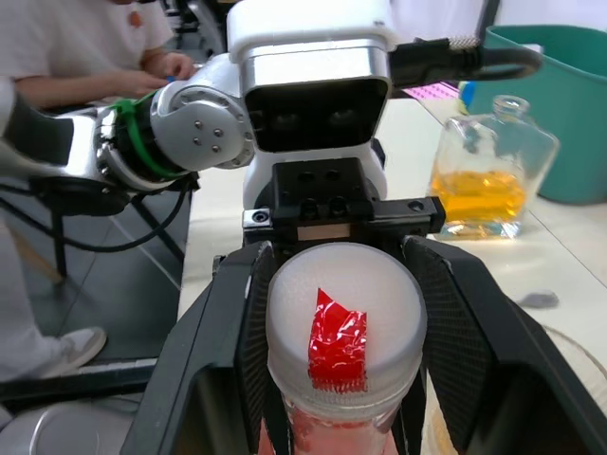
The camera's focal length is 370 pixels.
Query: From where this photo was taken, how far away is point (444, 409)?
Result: 7.7 centimetres
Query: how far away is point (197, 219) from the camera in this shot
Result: 41.4 centimetres
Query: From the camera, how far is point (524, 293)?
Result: 34.7 centimetres
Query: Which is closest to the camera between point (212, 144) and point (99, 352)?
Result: Point (212, 144)
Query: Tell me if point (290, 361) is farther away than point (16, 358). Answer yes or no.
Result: No
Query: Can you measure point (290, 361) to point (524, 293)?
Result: 34.4 centimetres
